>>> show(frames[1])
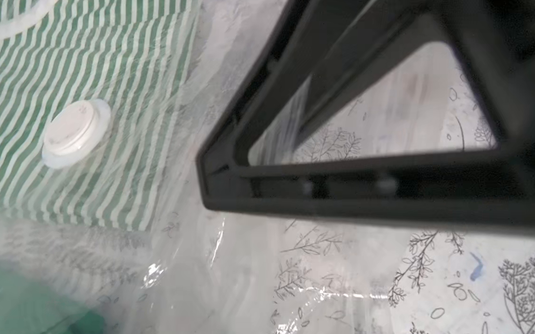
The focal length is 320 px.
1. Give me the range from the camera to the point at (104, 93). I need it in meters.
0.218m
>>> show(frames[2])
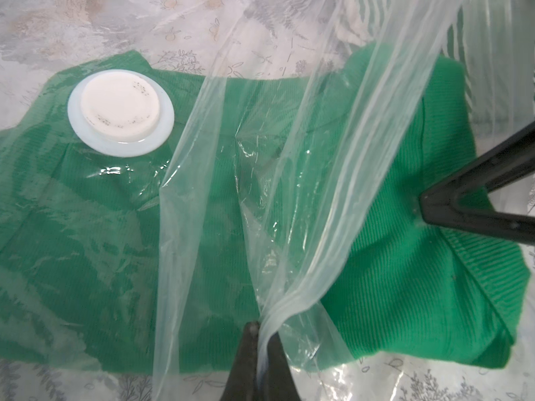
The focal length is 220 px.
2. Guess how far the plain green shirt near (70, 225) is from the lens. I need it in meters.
0.117m
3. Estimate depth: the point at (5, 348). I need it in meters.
0.102m
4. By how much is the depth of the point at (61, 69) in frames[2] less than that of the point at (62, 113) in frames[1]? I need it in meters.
0.042m
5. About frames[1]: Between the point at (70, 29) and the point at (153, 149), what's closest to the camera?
the point at (153, 149)
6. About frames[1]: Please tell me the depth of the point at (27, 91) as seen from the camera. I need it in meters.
0.215m
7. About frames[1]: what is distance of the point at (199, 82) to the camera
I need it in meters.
0.226m
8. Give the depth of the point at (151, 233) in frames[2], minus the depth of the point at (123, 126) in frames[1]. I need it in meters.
-0.083m
